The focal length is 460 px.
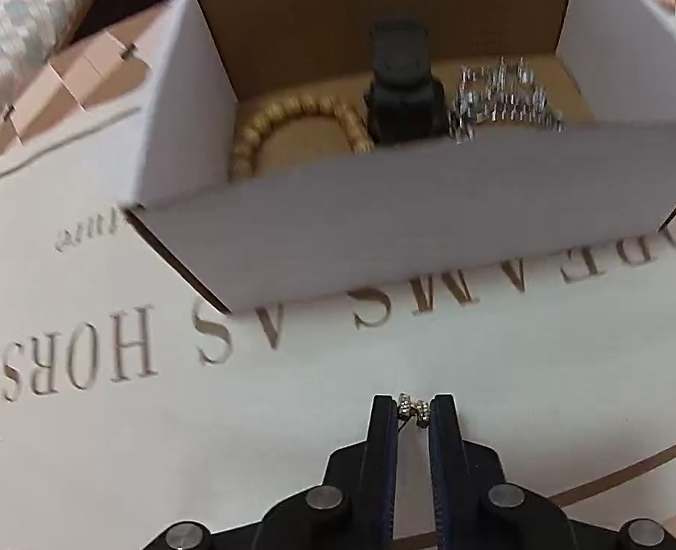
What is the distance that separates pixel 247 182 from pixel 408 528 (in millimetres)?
110

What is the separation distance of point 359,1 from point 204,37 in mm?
69

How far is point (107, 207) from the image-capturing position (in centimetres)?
20.3

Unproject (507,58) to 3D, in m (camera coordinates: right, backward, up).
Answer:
(0.083, -0.203, 0.113)

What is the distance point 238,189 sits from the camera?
10.3cm

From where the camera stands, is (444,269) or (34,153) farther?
(34,153)

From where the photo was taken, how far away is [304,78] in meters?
0.21

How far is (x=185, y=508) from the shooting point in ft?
0.46

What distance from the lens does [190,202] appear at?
4.12 inches

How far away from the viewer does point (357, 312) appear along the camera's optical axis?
0.522ft

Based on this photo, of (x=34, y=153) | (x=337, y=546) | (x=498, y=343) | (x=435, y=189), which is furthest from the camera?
(x=34, y=153)

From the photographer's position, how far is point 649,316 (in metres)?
0.14

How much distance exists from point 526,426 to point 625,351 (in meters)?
0.05

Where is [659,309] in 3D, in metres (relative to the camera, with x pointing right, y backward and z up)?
(0.119, -0.139, -0.012)

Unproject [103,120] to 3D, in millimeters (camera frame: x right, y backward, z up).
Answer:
(-144, -237, 92)

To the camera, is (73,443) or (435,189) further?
(73,443)

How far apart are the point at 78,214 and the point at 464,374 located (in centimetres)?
19.8

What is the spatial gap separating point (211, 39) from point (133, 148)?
97 millimetres

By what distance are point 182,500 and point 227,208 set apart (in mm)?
103

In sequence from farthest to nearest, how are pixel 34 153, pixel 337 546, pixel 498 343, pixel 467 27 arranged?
pixel 34 153, pixel 467 27, pixel 498 343, pixel 337 546

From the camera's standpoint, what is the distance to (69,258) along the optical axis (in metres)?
0.20

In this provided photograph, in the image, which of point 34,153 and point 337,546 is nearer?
point 337,546

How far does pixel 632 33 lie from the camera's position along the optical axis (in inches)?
5.22
